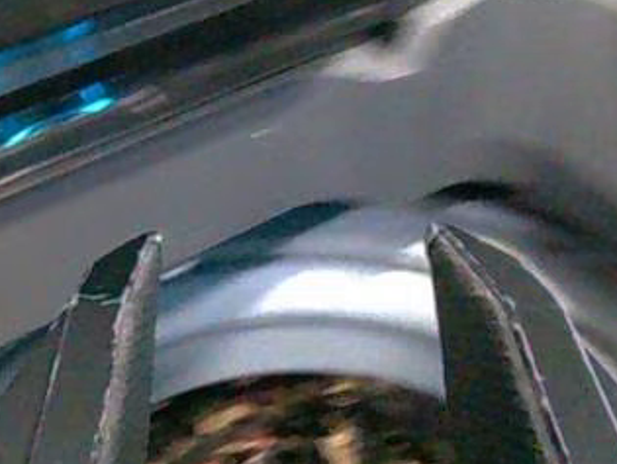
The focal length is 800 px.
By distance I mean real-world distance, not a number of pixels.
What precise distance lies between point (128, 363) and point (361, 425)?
0.505m

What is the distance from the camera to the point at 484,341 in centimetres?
9.0

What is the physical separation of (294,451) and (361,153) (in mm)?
326

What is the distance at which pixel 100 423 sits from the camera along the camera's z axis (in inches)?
2.89

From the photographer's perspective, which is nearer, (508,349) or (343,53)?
(508,349)

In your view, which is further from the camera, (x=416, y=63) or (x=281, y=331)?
(x=281, y=331)

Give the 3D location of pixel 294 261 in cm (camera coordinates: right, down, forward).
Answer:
(-0.8, 1.4, 39.8)

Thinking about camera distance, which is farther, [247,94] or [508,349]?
[247,94]

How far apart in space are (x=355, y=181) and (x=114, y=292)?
0.232 meters

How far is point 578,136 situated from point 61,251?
19.2 cm

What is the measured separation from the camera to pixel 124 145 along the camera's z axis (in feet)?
0.835

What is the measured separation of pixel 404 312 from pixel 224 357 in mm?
98

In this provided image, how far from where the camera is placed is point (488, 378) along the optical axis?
8.8 cm

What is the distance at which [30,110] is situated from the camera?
24.1 cm

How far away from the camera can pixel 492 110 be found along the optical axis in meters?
0.305

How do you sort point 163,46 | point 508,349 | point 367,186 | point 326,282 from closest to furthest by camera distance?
point 508,349 → point 163,46 → point 367,186 → point 326,282

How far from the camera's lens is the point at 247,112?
0.895 ft

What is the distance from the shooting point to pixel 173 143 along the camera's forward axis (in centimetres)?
26.4

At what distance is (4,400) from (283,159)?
0.725 feet

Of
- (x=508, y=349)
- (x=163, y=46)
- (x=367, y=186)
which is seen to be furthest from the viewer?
(x=367, y=186)

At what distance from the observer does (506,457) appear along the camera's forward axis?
83 millimetres

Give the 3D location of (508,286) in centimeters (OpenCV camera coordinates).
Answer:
(2.1, 0.6, 9.1)

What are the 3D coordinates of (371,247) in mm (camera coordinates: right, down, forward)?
(29, 7, 393)
